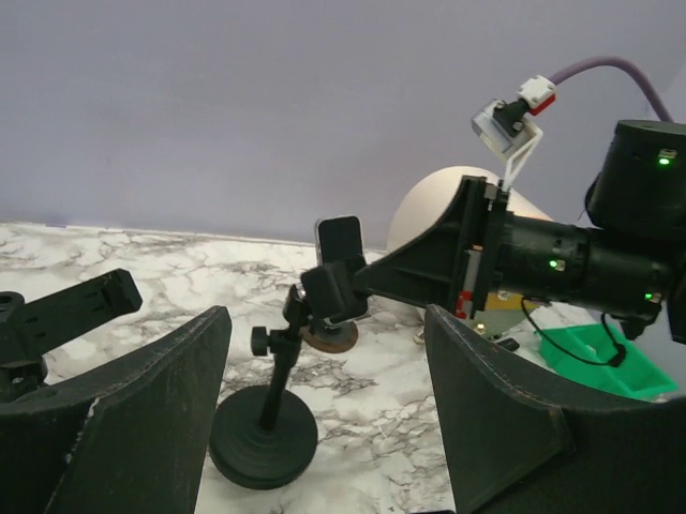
### How far away does the black phone at 341,238 sit from the point where this was shot? Spell it out.
Five hundred eighty-three millimetres

### Determine the distance from the black phone at 341,238 to the brown-based phone stand at 330,336. Spell it out.
One hundred fifty-six millimetres

### What's the distance to pixel 9,326 from the camera position? Spell it out.
One hundred ninety-two millimetres

### Figure out whether the brown-based phone stand at 330,336 or pixel 531,275 is nearer the camera.
Pixel 531,275

### Based on this photo, what's the distance between pixel 9,326 and pixel 586,47? Spell it out.
Eight hundred seventy-four millimetres

